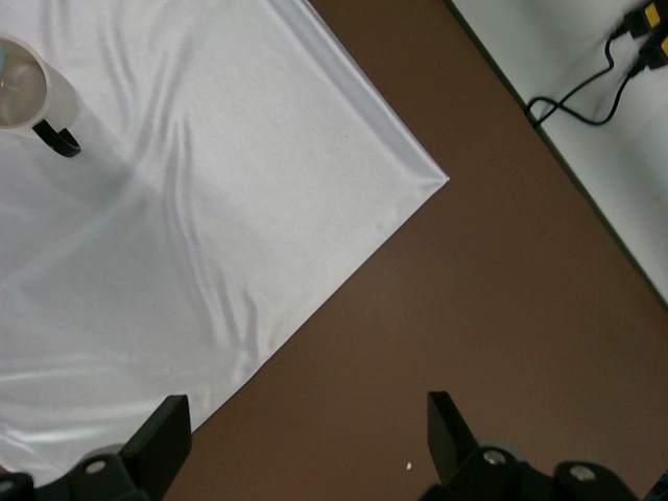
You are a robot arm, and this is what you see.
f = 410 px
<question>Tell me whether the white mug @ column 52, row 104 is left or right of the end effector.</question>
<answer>left</answer>
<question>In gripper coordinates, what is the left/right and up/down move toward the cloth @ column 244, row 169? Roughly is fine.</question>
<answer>left: 11 cm, then up: 13 cm</answer>
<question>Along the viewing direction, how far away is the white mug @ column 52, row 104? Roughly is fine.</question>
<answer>approximately 42 cm</answer>
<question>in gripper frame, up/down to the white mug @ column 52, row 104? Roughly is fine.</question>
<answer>up: 18 cm</answer>
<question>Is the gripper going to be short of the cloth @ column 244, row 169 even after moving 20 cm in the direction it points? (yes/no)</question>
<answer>yes</answer>
